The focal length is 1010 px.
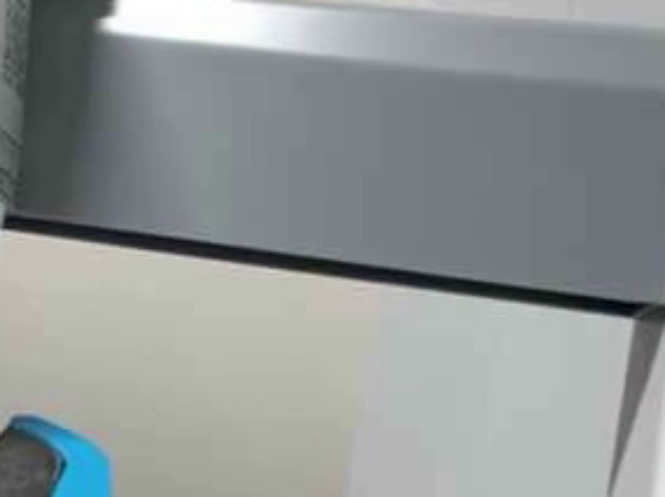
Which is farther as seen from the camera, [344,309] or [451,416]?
[344,309]

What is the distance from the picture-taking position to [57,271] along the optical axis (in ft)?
2.76

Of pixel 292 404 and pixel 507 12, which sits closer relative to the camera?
pixel 507 12

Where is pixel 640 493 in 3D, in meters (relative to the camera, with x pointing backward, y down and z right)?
(-0.186, 0.044, 0.054)

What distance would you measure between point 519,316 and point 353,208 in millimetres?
167

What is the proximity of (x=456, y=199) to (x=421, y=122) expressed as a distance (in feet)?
0.05

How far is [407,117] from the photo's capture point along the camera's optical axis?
19.5 centimetres

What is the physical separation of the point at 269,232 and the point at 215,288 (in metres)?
0.65

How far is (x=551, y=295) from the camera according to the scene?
0.637ft

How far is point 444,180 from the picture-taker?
19.4cm

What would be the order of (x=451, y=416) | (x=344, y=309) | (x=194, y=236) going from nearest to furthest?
(x=194, y=236) < (x=451, y=416) < (x=344, y=309)

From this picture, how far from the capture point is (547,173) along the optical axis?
19.4cm

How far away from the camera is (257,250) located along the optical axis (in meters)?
0.19

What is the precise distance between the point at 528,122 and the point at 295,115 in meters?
0.04

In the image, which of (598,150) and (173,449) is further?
(173,449)

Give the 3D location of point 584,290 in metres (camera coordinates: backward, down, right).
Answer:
(-0.190, 0.008, 0.044)

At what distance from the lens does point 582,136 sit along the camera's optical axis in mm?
195

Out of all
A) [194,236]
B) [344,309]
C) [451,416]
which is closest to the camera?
[194,236]

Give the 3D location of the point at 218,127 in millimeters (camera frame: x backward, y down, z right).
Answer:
(-195, -23, -22)

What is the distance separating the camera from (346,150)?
0.20 metres

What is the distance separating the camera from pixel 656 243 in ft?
0.63

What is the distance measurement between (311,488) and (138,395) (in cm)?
16.5
